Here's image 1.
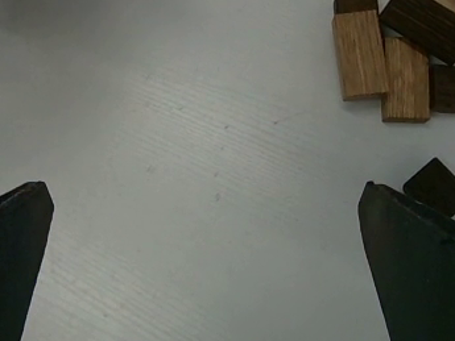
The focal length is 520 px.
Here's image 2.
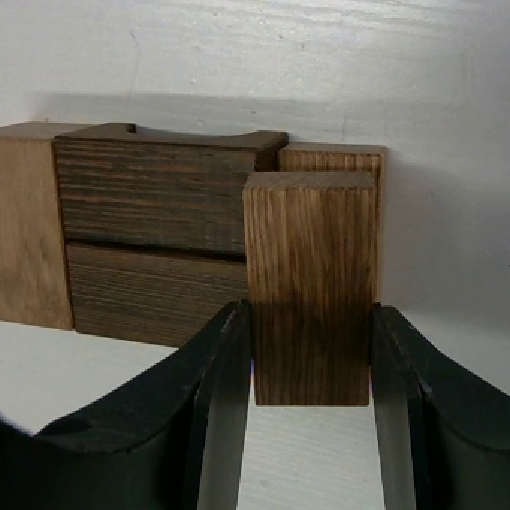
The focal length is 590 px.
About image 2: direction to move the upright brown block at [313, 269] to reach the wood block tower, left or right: left
